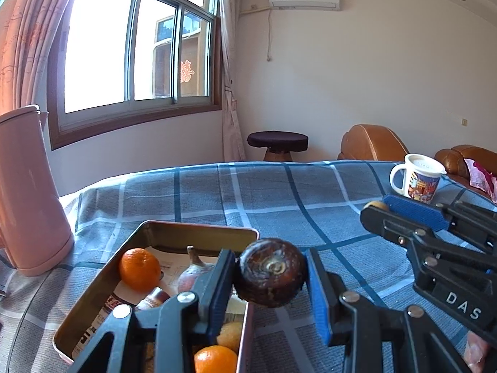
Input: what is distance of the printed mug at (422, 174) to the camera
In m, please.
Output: About 0.37m.
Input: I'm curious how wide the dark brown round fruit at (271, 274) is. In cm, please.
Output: About 3cm.
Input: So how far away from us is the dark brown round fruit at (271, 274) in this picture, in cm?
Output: About 10cm.
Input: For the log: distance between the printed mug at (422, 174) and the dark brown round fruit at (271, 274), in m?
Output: About 0.42m.
